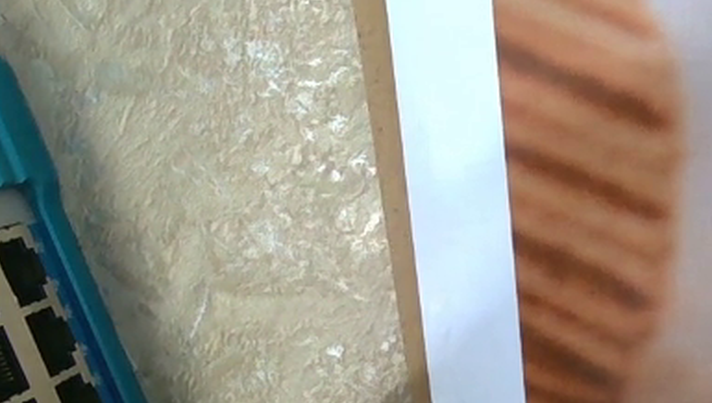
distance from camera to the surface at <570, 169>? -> ~12.4 cm
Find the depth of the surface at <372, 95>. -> ~13.7 cm
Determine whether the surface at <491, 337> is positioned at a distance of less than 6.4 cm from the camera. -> no
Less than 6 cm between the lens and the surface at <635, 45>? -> no
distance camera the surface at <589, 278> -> ~12.6 cm
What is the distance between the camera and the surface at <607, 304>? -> ~12.5 cm
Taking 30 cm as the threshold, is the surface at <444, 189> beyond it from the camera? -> no
